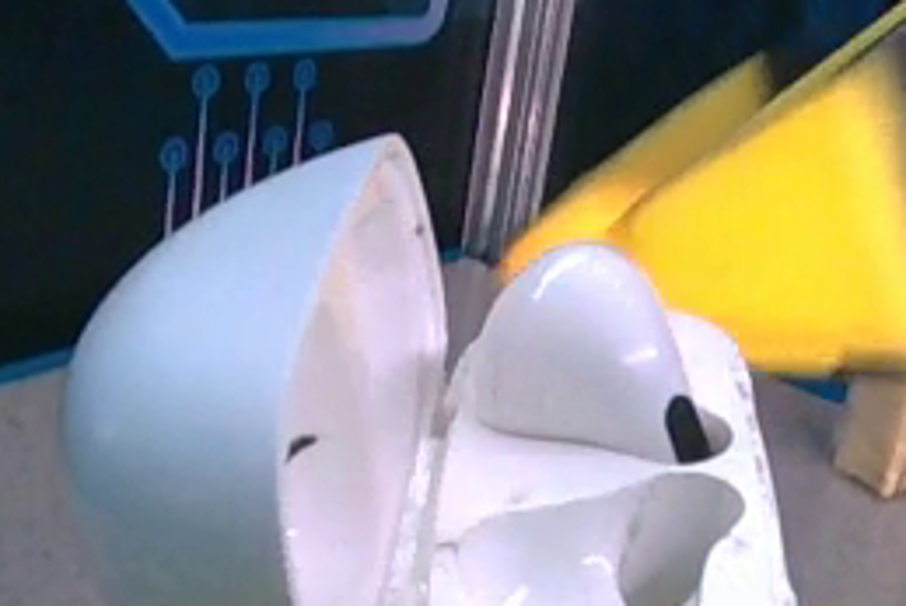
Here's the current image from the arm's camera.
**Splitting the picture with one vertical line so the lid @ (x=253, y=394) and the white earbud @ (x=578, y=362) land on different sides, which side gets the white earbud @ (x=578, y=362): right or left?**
Right.

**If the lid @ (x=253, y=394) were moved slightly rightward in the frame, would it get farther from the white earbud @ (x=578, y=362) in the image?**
No.

